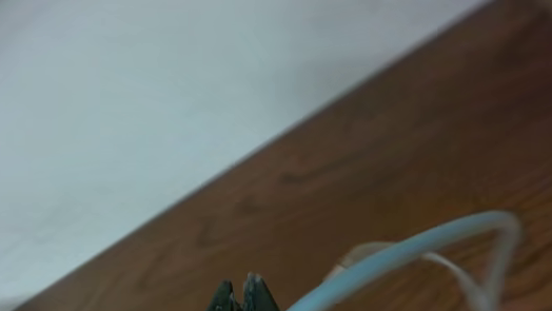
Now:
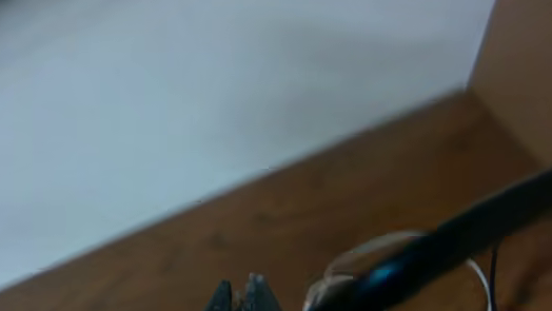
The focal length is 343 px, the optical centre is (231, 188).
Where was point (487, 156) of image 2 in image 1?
[545, 61]
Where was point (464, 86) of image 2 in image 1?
out of view
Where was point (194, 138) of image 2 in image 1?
[203, 104]
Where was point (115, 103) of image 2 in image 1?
[114, 80]
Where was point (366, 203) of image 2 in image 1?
[400, 142]
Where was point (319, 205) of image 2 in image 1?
[349, 152]
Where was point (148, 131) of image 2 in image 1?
[154, 103]
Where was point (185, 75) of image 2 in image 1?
[177, 36]
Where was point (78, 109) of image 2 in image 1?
[80, 92]
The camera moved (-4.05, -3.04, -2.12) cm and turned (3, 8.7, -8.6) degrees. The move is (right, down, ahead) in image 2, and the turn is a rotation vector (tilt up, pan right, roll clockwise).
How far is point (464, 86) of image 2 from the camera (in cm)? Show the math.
In image 1: out of view, so can't triangulate
Depth by eye ≈ 54.8 cm
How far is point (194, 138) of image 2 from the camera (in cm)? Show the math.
In image 1: (203, 104)
Lens distortion: small
Corrected for the turn = (203, 104) rotated by (-3, -8.7, 8.6) degrees = (162, 114)
Disparity in x = 162 - 194 = -32 px
Pixels from centre = 162 - 231 = -69 px
Depth = (focal length × move right - pixels from centre × move ahead) / disparity = (343 × (-4.05) - (-69) × (-2.12)) / (-32) = (-1389.15 - 146.28) / (-32) = -1535.43 / (-32) = 48.0 cm
